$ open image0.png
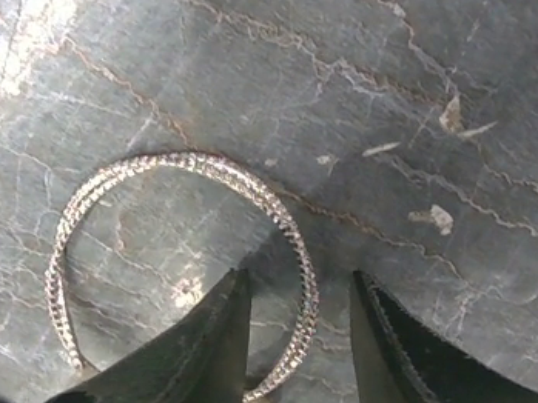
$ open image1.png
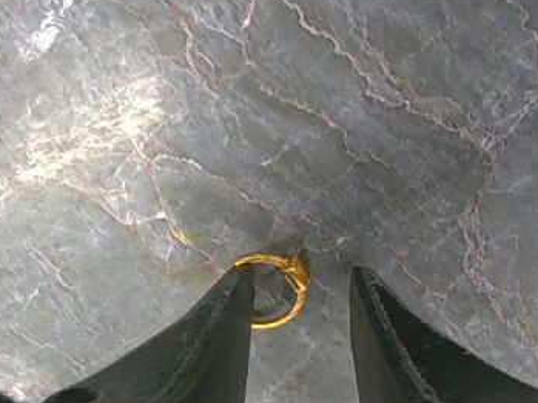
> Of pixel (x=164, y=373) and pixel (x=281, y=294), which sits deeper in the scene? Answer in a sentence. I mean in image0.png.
Pixel (x=281, y=294) is further away.
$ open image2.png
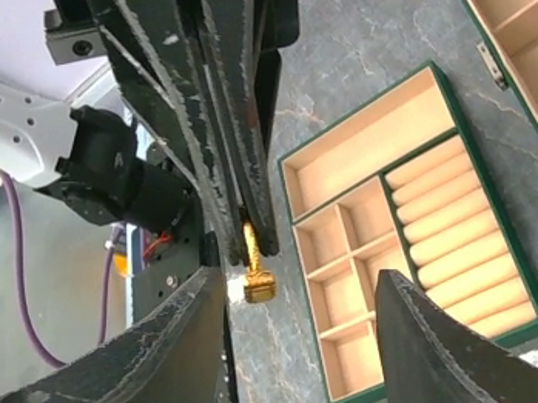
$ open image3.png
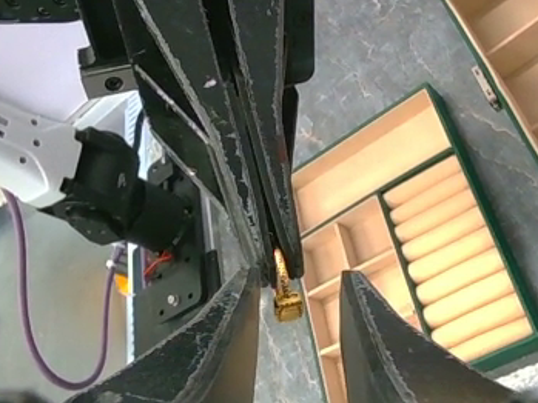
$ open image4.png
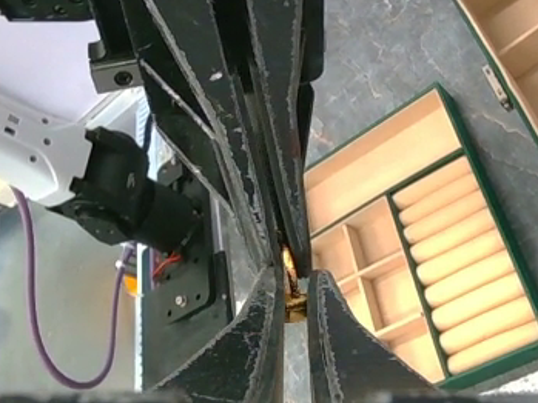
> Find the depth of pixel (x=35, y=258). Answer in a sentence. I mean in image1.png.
It's 15.0cm away.
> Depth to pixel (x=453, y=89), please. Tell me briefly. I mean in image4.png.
About 46.9cm.
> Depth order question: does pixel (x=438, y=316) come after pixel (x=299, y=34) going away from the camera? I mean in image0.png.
Yes
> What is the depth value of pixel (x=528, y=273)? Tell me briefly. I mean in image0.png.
Roughly 14.8cm.
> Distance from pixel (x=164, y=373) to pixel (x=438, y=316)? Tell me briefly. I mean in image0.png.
~8.9cm
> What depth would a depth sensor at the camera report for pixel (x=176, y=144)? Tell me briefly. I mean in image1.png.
About 13.7cm from the camera.
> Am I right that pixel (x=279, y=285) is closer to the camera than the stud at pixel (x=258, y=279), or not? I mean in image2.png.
No
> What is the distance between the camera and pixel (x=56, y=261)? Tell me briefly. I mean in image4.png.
Estimated at 80.2cm.
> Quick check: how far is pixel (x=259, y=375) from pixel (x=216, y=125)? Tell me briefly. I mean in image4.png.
approx 8.0cm
